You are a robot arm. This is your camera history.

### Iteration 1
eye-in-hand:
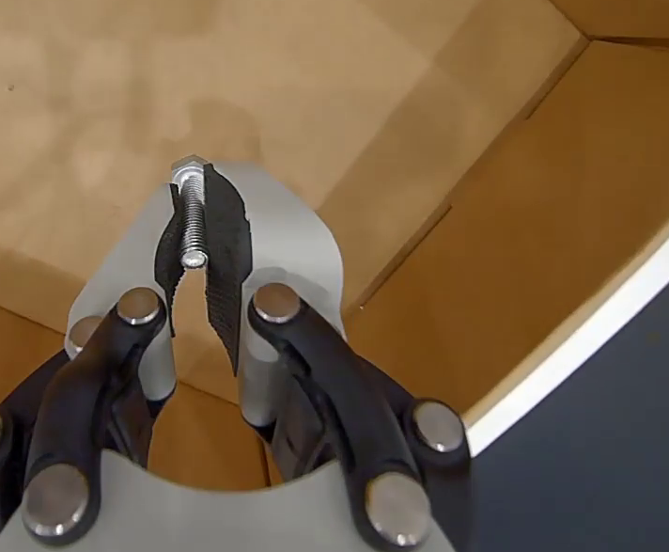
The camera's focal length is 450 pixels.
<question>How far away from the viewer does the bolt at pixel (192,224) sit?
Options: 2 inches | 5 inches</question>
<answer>5 inches</answer>
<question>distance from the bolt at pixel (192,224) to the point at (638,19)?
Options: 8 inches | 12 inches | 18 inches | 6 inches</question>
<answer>6 inches</answer>
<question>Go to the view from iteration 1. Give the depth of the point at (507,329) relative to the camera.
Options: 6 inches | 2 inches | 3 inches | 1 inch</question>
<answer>6 inches</answer>
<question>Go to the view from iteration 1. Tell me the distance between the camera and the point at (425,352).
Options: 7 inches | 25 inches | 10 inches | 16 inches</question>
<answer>7 inches</answer>

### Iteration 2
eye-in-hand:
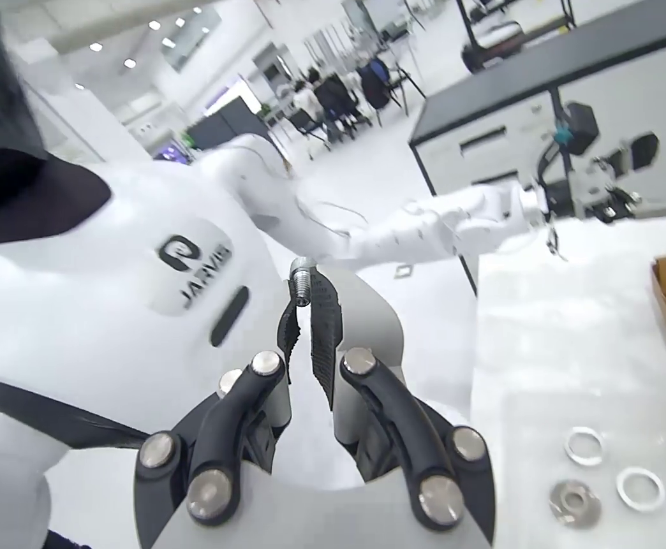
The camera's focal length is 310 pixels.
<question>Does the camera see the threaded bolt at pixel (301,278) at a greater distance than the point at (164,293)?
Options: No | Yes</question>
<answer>No</answer>
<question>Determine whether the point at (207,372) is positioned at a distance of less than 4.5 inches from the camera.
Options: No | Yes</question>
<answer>No</answer>
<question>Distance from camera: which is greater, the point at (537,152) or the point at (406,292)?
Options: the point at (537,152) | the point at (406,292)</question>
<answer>the point at (406,292)</answer>
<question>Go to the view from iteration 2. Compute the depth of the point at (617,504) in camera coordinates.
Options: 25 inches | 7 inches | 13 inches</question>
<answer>13 inches</answer>

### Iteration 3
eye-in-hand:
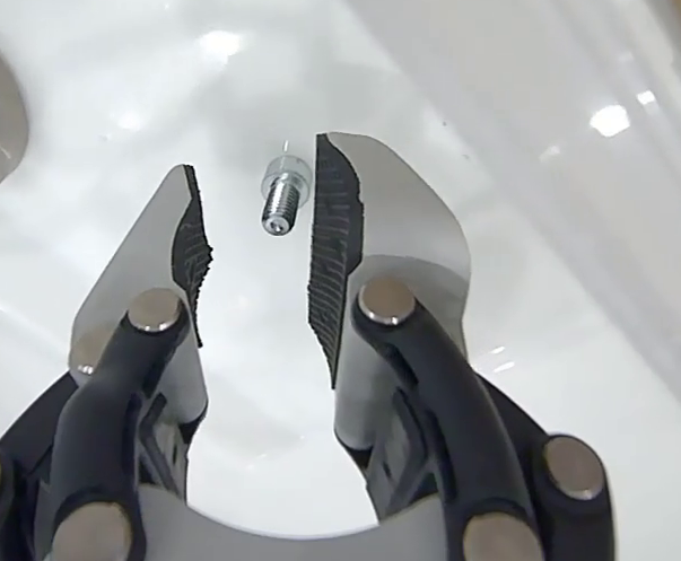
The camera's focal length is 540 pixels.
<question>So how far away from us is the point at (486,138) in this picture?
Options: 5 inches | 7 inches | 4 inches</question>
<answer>5 inches</answer>
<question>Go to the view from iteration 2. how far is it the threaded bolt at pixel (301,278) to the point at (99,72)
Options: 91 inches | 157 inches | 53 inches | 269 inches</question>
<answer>269 inches</answer>

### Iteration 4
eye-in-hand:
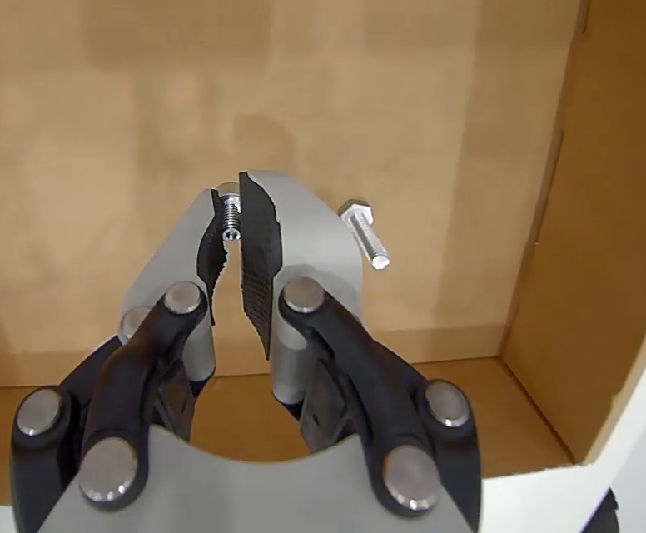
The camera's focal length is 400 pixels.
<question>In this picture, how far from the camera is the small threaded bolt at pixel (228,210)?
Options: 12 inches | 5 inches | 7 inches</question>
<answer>5 inches</answer>
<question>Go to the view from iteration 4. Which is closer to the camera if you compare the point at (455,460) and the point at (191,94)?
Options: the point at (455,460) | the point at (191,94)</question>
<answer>the point at (455,460)</answer>

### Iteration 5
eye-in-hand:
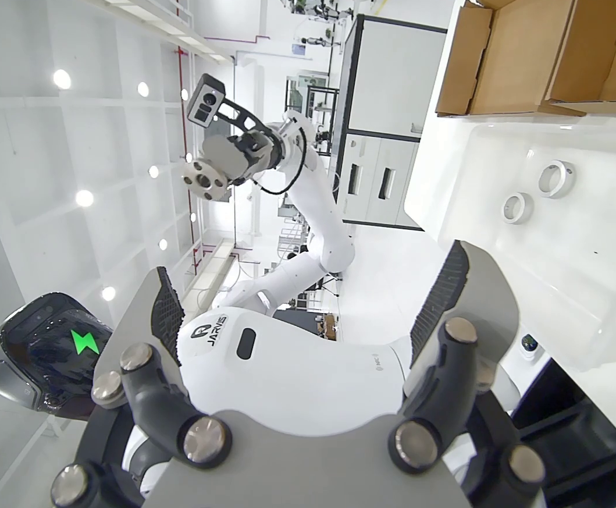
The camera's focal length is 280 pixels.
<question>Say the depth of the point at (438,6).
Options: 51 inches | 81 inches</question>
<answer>81 inches</answer>
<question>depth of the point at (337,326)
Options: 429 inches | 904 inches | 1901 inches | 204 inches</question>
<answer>204 inches</answer>
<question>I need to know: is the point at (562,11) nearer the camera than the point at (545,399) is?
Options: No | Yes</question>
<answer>Yes</answer>

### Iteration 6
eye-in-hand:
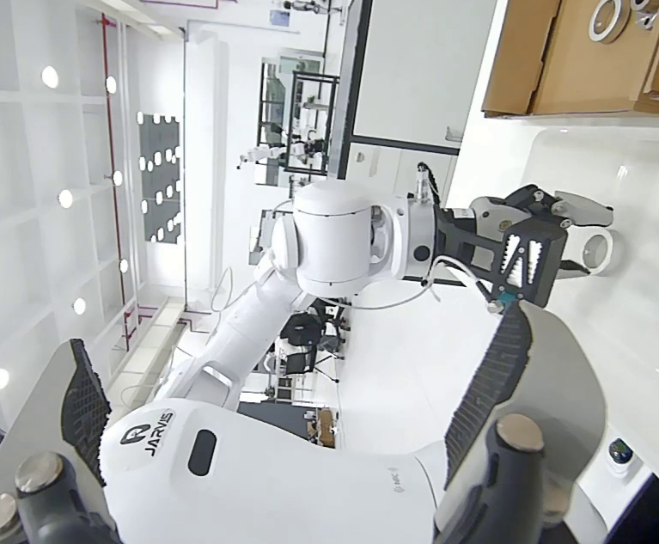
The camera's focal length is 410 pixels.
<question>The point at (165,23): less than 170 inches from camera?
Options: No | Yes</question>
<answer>No</answer>
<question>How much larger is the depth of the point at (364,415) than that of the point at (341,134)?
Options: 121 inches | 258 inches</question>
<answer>121 inches</answer>
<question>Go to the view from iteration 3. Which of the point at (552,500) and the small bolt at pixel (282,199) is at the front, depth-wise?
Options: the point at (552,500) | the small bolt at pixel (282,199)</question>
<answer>the point at (552,500)</answer>
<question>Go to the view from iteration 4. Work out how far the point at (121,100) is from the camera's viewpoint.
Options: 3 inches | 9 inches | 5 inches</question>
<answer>5 inches</answer>
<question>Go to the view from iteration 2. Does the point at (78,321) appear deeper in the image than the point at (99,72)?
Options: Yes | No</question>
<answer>No</answer>
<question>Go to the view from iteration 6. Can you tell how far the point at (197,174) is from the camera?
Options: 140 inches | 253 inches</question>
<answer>253 inches</answer>
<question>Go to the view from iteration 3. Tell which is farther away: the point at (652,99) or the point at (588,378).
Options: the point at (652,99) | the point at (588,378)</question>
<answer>the point at (588,378)</answer>
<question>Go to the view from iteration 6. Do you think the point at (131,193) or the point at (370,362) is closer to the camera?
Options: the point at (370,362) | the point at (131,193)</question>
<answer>the point at (370,362)</answer>
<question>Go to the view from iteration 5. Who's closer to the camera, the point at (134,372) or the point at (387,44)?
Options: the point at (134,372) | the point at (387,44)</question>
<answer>the point at (134,372)</answer>
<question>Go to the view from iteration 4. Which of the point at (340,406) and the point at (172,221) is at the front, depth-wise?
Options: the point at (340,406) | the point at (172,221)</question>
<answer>the point at (340,406)</answer>
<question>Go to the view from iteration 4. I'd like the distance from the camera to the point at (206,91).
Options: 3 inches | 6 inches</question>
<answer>6 inches</answer>
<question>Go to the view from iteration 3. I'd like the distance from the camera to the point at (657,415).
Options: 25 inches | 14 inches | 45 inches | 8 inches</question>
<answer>8 inches</answer>
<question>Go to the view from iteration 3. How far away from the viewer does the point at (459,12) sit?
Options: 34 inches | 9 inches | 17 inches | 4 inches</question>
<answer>4 inches</answer>
